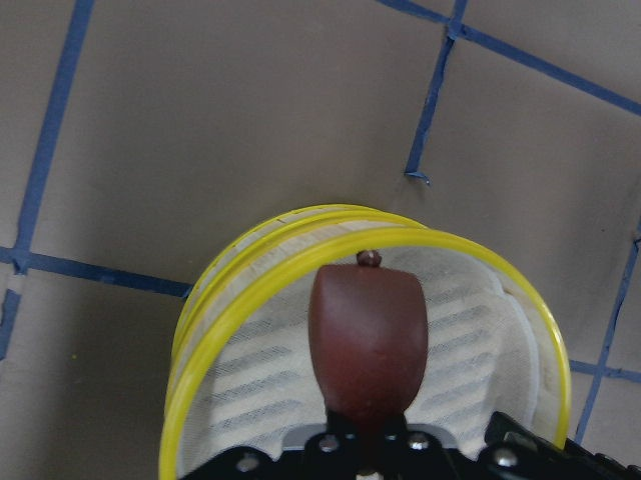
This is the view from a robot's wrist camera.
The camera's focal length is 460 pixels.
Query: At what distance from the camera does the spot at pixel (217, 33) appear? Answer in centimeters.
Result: 31.1 cm.
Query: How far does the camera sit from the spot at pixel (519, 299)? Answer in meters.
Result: 0.264 m.
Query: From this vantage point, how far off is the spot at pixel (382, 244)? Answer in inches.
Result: 9.1 in.
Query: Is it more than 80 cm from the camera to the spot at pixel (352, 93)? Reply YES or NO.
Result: NO.
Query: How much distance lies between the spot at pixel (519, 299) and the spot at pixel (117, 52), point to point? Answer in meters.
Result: 0.289 m.
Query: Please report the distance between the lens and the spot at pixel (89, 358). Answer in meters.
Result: 0.312 m.
